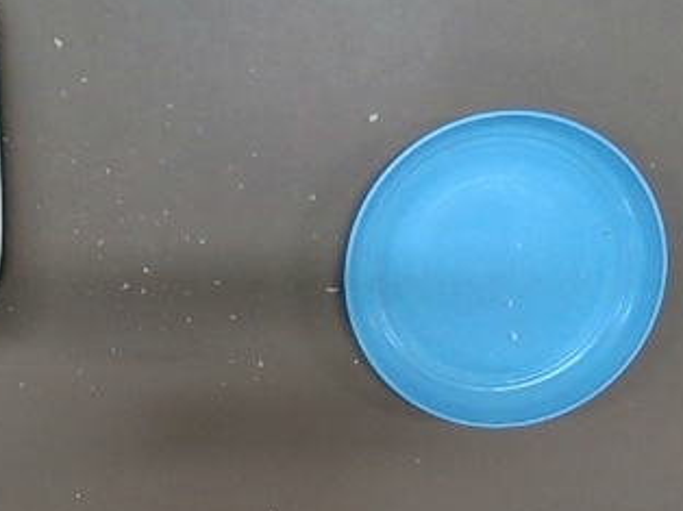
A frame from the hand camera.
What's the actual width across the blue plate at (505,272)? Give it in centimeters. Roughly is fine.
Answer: The width across the blue plate at (505,272) works out to 20 cm.
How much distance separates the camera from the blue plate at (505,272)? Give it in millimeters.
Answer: The depth of the blue plate at (505,272) is 535 mm.
